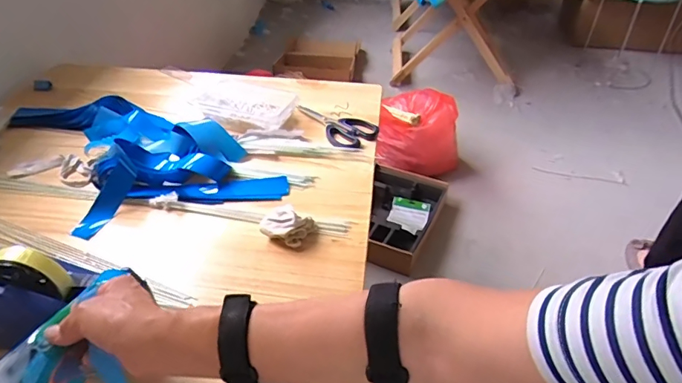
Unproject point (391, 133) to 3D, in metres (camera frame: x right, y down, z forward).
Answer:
(0.163, -0.184, 1.475)

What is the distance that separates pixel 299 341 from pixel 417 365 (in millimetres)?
81

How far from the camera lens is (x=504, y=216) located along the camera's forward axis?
1515 millimetres

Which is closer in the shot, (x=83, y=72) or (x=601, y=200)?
(x=83, y=72)

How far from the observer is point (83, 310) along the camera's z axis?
1.215ft

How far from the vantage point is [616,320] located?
0.209 metres

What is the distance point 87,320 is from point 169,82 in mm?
783

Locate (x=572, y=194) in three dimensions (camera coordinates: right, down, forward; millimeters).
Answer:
(785, 11, 1562)

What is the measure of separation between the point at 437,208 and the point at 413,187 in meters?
0.115

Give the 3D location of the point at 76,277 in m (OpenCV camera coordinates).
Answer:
(-0.284, 0.092, 0.495)

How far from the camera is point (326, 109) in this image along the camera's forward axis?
3.128 ft

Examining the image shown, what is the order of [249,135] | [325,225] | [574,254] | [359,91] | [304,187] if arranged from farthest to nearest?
1. [574,254]
2. [359,91]
3. [249,135]
4. [304,187]
5. [325,225]

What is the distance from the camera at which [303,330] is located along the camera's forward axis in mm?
317

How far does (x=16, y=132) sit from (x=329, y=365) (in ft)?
2.812

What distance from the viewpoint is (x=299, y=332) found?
1.043 feet

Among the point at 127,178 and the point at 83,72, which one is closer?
the point at 127,178

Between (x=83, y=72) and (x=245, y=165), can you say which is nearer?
(x=245, y=165)

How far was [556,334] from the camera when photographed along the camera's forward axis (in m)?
0.229

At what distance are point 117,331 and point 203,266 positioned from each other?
27.6cm

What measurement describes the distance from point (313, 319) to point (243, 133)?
0.591 metres

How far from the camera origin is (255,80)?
39.77 inches

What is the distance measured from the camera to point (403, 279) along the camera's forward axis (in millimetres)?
1278

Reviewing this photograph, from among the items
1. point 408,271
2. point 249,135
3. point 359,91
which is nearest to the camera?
point 249,135
